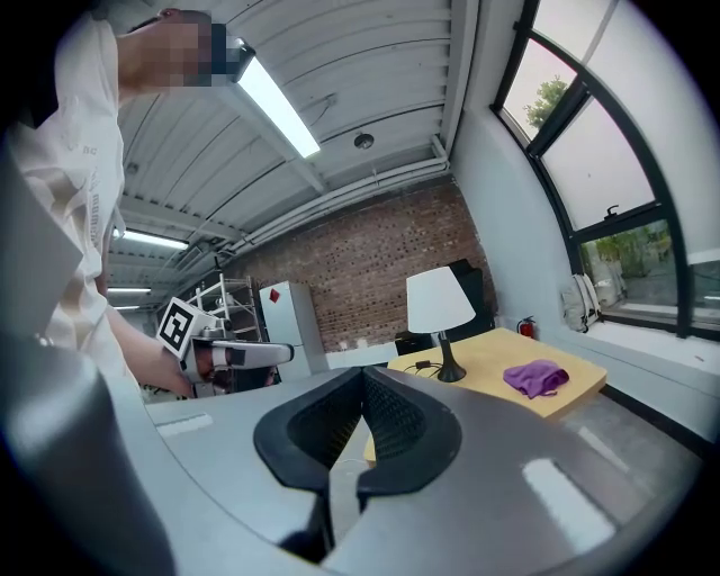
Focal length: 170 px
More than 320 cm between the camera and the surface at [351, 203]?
No.

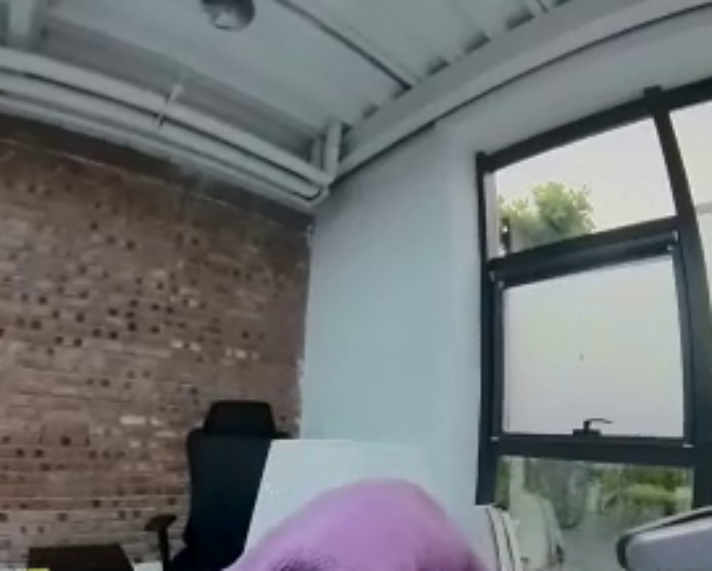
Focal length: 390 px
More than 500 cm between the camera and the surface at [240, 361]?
No.

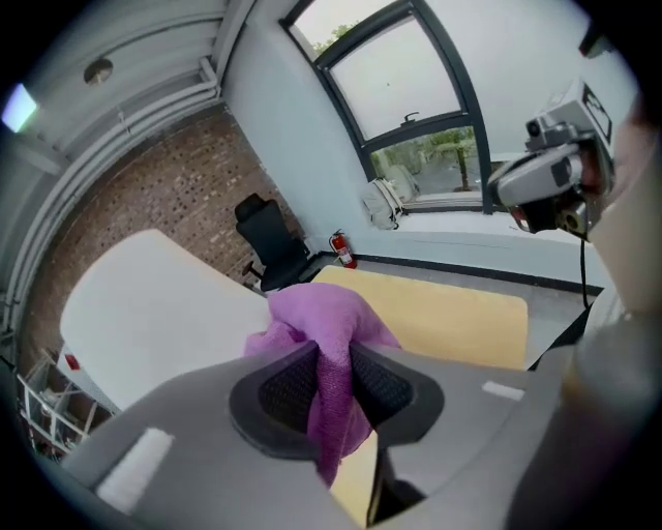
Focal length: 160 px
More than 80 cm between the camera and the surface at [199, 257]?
Yes.

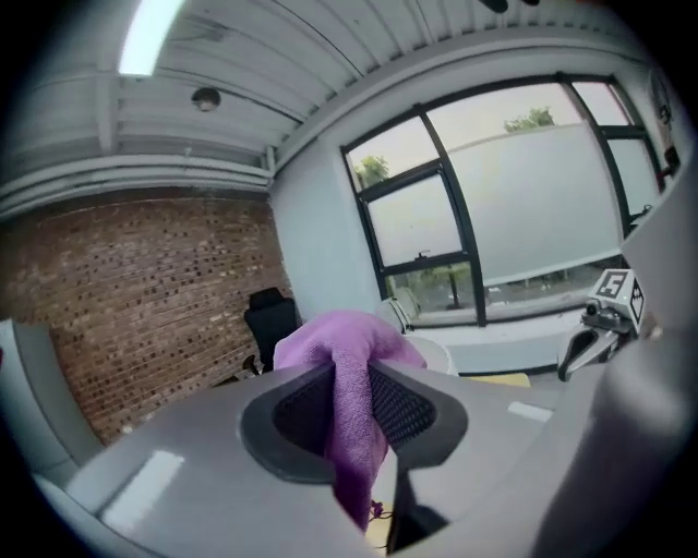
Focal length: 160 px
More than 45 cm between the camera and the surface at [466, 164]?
Yes.

